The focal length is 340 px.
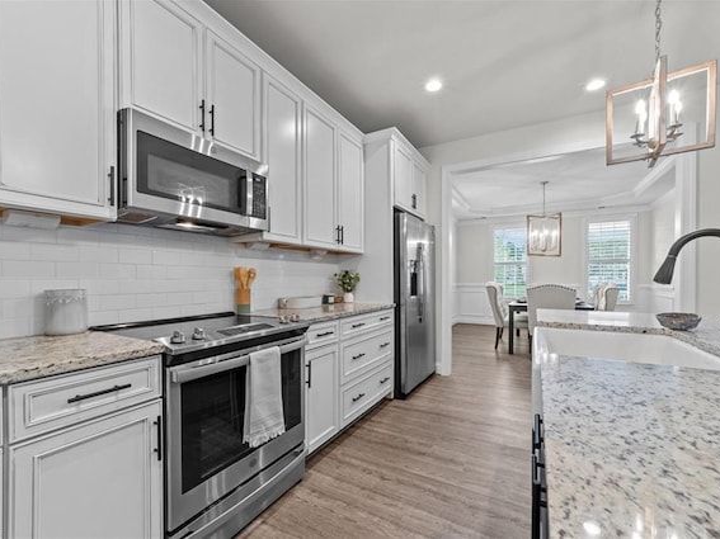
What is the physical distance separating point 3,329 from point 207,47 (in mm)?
1594

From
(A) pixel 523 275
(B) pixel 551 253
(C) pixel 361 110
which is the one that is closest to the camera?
(C) pixel 361 110

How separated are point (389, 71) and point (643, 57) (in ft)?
5.98

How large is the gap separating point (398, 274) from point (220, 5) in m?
2.33

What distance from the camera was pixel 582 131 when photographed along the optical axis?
3.32 meters

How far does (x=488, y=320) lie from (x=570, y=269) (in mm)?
1978

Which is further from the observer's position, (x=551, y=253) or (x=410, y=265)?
(x=551, y=253)

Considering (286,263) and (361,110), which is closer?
(286,263)

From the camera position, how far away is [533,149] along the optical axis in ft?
11.6

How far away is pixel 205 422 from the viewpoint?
4.71 feet

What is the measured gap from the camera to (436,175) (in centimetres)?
405

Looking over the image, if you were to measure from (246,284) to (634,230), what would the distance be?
7222mm

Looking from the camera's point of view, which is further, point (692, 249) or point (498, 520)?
point (692, 249)

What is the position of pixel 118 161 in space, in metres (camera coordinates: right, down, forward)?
(-1.03, -0.46, 1.47)

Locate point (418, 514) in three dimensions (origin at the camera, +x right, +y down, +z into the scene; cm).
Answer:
(29, 121, 169)

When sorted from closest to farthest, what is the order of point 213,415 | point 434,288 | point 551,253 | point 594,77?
point 213,415 → point 594,77 → point 434,288 → point 551,253

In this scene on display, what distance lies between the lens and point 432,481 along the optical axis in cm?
195

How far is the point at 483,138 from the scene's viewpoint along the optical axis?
150 inches

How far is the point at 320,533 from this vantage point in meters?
1.57

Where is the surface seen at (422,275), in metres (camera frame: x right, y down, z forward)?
(0.64, 0.07, 3.53)

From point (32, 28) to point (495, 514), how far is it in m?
2.81

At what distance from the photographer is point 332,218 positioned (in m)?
2.81

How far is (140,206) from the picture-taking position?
4.87 feet
